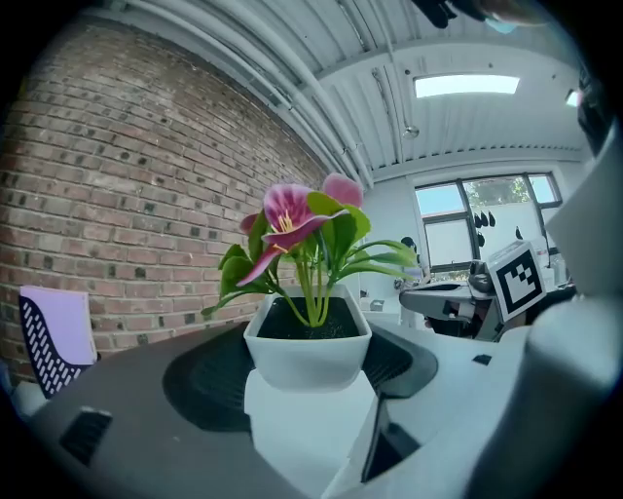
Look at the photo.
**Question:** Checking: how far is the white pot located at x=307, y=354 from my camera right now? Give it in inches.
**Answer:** 2.6

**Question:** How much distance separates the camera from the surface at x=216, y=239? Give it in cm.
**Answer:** 59.5

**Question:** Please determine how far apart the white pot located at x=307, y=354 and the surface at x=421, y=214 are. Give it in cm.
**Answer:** 281.1

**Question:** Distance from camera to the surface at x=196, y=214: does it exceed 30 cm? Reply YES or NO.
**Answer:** YES.

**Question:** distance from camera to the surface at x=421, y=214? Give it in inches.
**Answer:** 82.5

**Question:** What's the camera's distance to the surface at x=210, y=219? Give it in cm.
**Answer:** 57.8

